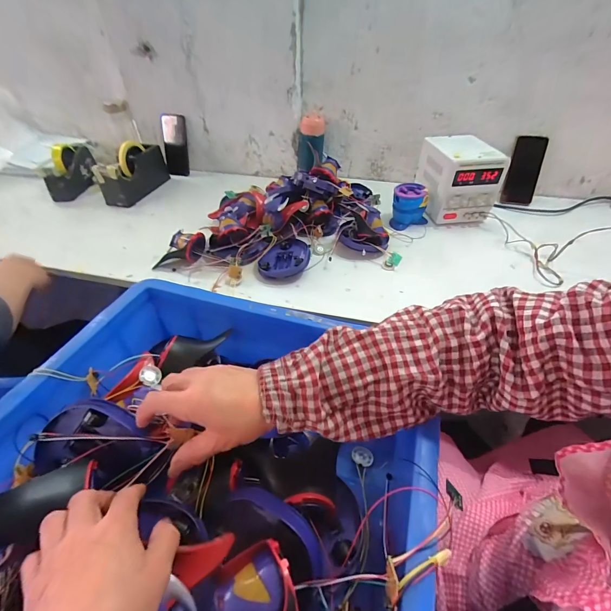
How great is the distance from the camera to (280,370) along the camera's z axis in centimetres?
28.8

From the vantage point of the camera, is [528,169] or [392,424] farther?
[528,169]

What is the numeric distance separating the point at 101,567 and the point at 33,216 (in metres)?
0.919

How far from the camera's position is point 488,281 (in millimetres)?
703

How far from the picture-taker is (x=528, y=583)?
0.317 m

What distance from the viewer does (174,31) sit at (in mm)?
775

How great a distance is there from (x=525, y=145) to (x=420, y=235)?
1.298 ft

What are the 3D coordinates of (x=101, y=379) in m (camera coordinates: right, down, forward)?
(-0.249, 0.091, 0.397)

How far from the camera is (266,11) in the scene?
744 millimetres

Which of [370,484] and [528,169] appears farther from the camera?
[528,169]

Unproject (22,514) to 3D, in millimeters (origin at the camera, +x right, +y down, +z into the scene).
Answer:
(-222, 163, 255)

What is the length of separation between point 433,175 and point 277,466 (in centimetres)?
72.9

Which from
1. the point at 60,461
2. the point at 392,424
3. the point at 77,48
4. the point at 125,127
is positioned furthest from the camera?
the point at 125,127

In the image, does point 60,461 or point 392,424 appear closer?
point 392,424

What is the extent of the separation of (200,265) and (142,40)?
2.056 feet

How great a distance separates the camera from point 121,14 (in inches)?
30.78

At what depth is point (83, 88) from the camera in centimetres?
93.8

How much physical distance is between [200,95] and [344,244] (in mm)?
593

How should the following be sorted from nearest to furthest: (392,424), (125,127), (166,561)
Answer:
(166,561) → (392,424) → (125,127)

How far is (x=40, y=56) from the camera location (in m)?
0.890

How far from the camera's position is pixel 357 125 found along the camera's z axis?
2.903 ft

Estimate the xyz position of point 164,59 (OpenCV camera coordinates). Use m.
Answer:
(-0.358, -0.626, 0.828)

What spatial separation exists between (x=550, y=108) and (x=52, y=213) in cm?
124.0
